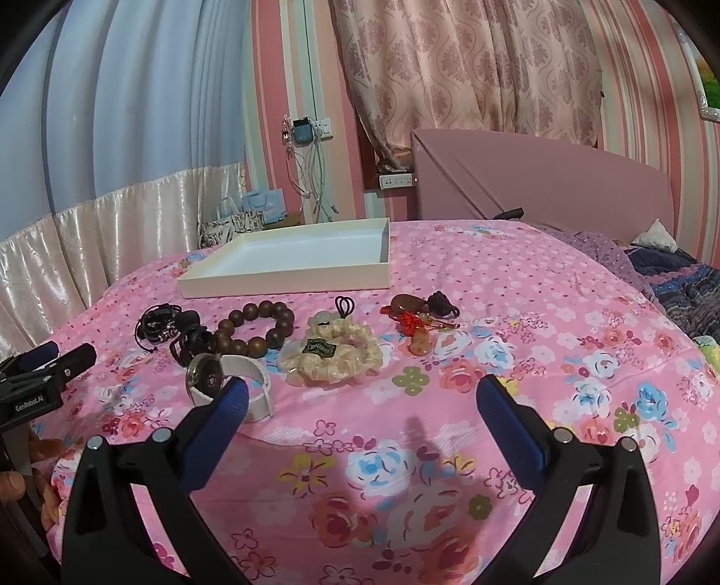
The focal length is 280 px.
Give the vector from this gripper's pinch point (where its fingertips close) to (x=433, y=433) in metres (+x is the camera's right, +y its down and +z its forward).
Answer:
(0.044, 0.050, 0.025)

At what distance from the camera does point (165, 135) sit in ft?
1.885

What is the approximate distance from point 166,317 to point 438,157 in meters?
1.107

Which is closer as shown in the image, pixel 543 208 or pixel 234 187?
pixel 543 208

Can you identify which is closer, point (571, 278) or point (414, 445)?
point (414, 445)

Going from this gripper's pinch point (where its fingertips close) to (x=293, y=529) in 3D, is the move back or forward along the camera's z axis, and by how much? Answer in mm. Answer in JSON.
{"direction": "back", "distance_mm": 24}

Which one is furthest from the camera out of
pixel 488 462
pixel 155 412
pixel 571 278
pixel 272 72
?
pixel 272 72

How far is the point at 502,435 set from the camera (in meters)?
0.079

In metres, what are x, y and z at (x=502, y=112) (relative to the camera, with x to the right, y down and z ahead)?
(0.656, -0.844, 0.949)

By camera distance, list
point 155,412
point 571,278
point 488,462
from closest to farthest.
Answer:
point 488,462 < point 155,412 < point 571,278

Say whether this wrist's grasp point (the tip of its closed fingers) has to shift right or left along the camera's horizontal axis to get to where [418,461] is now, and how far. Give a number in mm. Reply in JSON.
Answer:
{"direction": "right", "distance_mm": 33}

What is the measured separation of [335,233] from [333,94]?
886 millimetres

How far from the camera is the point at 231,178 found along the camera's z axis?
114.9 cm

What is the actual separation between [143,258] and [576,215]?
177.8cm

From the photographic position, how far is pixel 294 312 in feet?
1.017

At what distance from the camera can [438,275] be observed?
35.0 cm

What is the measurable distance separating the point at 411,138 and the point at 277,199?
658mm

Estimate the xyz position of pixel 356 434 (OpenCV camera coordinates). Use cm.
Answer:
(-0.3, 8.9, 16.3)

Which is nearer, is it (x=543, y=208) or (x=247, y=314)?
(x=247, y=314)

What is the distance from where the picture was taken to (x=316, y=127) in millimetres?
1055

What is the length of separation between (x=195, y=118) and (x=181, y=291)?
0.677 m

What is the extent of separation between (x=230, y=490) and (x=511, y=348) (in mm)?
240

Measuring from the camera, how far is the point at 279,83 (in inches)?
37.83

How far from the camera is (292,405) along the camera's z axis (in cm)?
18.7

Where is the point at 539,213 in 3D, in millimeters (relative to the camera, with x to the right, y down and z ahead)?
(827, -382, 1051)

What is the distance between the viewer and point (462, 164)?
40.33 inches

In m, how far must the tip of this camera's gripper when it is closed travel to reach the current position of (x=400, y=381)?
0.081
